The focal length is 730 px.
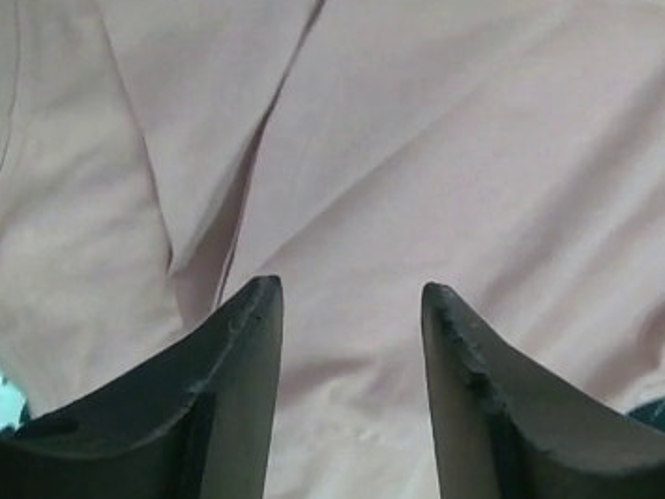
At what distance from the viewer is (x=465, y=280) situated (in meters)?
0.327

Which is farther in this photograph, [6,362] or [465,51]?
[465,51]

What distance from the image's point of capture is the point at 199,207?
0.870 ft

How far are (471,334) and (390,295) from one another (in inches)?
7.92

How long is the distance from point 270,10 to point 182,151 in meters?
0.057

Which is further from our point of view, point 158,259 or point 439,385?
point 158,259

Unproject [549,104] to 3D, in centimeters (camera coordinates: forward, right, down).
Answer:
(30.6, 9.3, -6.2)

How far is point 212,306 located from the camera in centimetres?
28.2

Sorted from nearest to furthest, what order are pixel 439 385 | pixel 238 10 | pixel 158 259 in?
1. pixel 439 385
2. pixel 238 10
3. pixel 158 259

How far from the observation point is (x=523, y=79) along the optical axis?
295 mm

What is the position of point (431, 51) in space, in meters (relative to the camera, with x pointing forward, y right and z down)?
(0.276, 0.038, -0.076)

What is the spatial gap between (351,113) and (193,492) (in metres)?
0.211

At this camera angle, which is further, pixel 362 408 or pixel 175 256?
pixel 362 408

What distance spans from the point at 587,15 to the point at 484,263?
0.115 m

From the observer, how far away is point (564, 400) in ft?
0.288

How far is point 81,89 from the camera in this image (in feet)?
0.770

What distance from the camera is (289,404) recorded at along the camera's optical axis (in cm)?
31.6

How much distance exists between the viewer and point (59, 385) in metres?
0.270

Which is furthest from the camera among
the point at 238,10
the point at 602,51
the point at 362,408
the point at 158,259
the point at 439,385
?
the point at 362,408

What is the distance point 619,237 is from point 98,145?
0.246 m

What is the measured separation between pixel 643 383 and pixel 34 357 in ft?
1.004

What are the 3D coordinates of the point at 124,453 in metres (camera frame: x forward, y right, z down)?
(0.062, -0.017, 0.017)

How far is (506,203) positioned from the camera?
31.8cm
